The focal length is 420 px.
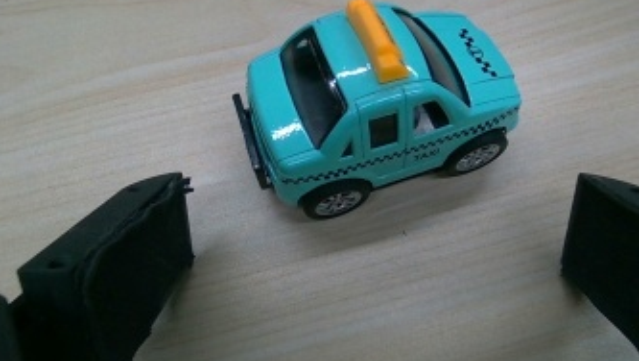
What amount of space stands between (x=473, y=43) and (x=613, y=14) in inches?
2.75

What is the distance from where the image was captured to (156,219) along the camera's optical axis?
77 mm

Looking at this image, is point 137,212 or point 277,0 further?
point 277,0

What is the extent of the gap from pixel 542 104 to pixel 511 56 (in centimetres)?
1.9

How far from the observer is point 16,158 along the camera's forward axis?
12.0cm

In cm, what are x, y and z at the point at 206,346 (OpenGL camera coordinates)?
(-2.5, -3.7, -9.5)

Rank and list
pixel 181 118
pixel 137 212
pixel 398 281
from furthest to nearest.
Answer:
1. pixel 181 118
2. pixel 398 281
3. pixel 137 212

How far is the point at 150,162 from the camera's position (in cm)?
11.6

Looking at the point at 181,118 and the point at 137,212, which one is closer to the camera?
the point at 137,212

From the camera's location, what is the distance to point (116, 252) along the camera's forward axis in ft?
0.22

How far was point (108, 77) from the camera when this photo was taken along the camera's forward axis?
131mm

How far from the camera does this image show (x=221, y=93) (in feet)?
0.41

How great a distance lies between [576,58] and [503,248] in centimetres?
6.8

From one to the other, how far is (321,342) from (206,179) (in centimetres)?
5.1

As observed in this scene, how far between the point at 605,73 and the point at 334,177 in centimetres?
9.2

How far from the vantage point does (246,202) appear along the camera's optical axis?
10.9 centimetres

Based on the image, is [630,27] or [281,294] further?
[630,27]

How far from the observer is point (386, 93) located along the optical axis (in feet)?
0.27

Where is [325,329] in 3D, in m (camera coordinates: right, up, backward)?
(0.001, -0.033, -0.094)

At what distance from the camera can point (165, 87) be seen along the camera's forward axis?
127 millimetres

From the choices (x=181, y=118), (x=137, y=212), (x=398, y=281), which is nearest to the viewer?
(x=137, y=212)

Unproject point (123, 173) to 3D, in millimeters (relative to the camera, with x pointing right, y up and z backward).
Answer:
(-53, 2, -115)

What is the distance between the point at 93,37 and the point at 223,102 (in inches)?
2.13
